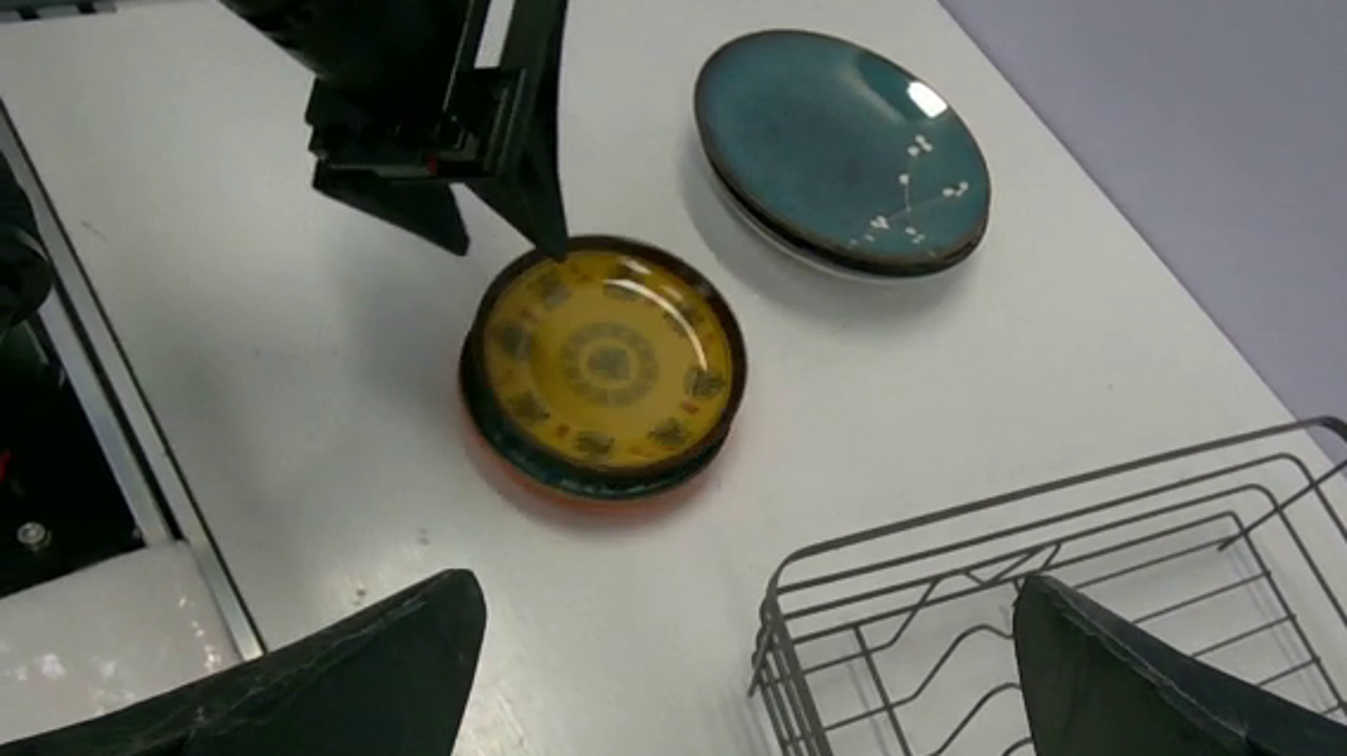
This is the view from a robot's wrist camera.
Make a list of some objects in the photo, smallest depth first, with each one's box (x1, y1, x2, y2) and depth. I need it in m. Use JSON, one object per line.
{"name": "yellow plate", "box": [465, 237, 747, 481], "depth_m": 0.525}
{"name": "dark teal plate", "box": [695, 31, 991, 277], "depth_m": 0.647}

